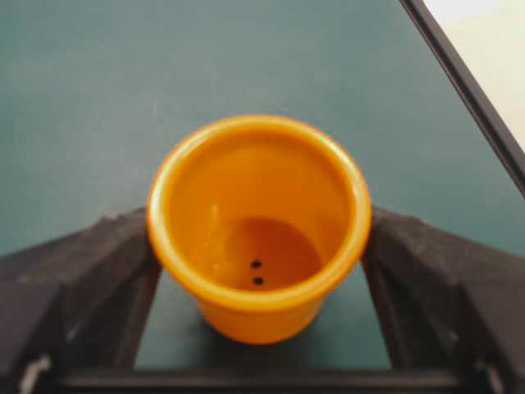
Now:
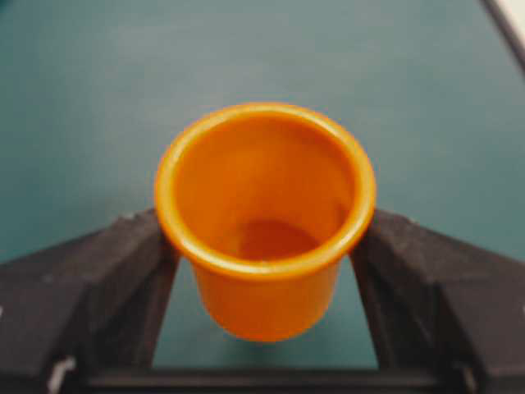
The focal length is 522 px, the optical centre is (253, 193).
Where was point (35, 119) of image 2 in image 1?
out of view
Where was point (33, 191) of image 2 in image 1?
out of view
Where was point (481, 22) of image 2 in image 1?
[404, 32]
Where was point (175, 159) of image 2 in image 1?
moved
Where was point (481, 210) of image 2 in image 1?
hidden
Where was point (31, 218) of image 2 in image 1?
out of view
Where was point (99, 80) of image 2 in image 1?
out of view
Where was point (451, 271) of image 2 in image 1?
on the gripper
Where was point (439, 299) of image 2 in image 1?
on the gripper
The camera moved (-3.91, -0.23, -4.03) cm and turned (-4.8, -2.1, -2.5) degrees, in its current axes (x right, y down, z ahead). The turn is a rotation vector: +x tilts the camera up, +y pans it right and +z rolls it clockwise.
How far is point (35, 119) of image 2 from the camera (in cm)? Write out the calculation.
In image 1: out of view, so can't triangulate
Depth: about 26.9 cm
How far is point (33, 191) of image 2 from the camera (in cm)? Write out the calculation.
In image 1: out of view, so can't triangulate
Depth: about 25.3 cm
